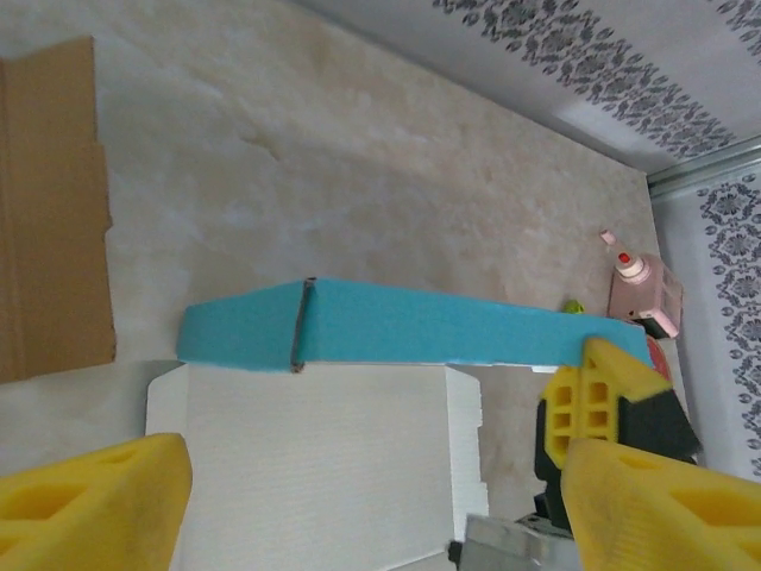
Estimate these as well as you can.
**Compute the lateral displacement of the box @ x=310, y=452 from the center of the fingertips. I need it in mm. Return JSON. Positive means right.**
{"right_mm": -38}

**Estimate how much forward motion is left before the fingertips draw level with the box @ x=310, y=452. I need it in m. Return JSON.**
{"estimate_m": 0.137}

